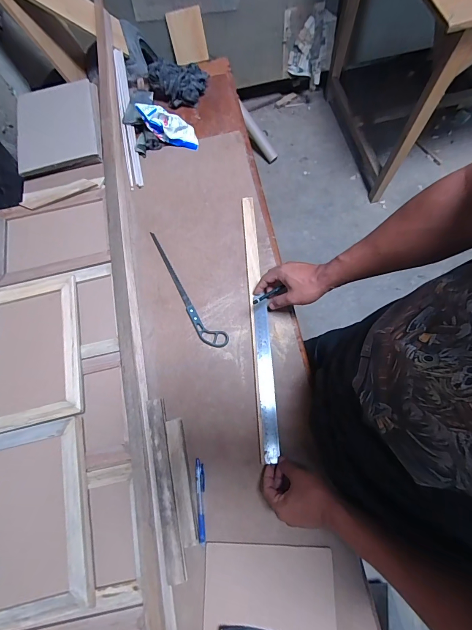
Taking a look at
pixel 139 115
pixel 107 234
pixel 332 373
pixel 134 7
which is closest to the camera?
pixel 332 373

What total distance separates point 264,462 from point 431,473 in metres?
0.353

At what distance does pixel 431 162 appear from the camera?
162.2cm

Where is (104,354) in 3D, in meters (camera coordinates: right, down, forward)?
(-0.272, 0.081, 0.640)

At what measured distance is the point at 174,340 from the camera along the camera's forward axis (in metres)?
0.654

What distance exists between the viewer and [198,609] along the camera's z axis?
0.503 metres

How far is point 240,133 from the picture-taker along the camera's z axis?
2.706 feet

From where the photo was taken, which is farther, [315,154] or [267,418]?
[315,154]

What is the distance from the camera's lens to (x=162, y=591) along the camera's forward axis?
50.2 centimetres

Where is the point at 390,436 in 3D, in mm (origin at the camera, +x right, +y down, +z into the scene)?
(151, 119, 303)

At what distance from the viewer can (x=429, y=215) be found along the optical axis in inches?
15.24

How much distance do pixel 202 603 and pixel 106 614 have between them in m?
0.154

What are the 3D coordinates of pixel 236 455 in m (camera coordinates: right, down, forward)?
(0.000, 0.260, 0.575)

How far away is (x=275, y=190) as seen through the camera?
5.494 ft

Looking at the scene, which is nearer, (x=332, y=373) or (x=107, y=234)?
(x=332, y=373)

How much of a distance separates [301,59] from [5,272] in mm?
1762

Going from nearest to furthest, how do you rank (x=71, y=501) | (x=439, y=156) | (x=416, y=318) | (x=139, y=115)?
(x=416, y=318), (x=71, y=501), (x=139, y=115), (x=439, y=156)

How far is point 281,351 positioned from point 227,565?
0.378 meters

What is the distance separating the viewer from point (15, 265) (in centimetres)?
72.0

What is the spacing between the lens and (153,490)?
543 mm

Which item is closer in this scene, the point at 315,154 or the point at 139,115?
the point at 139,115

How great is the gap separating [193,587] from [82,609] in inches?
7.04

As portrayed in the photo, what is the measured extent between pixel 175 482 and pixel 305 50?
2.000m
